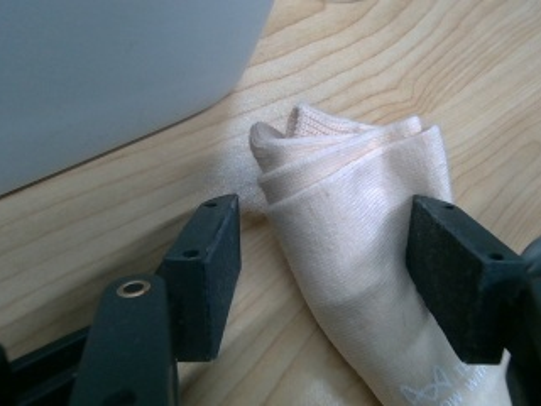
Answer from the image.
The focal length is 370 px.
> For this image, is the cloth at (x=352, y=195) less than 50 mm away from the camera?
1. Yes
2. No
2
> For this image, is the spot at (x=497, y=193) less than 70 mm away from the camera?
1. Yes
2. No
2
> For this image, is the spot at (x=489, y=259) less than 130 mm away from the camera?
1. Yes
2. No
1
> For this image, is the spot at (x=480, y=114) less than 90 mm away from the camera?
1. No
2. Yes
1
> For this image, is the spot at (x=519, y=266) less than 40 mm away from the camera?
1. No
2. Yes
1
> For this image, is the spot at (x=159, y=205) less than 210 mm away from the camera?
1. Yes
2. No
1
